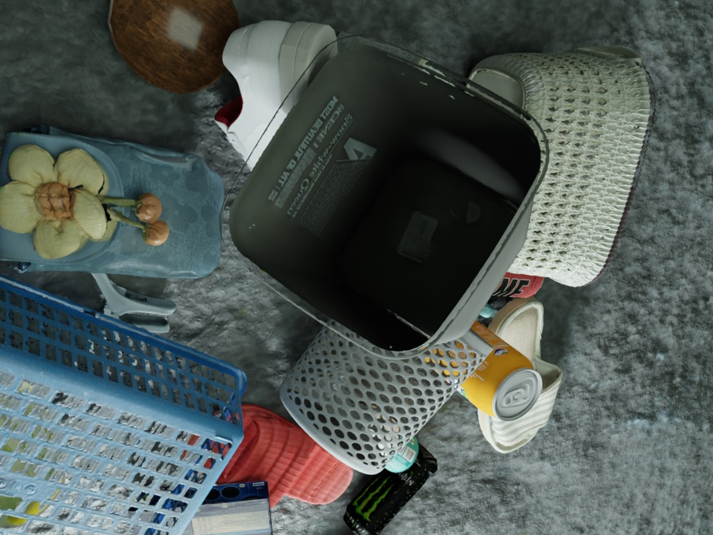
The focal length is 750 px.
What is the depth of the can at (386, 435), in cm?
91.3
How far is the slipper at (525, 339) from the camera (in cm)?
98.5
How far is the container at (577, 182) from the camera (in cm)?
77.5
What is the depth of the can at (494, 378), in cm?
87.4
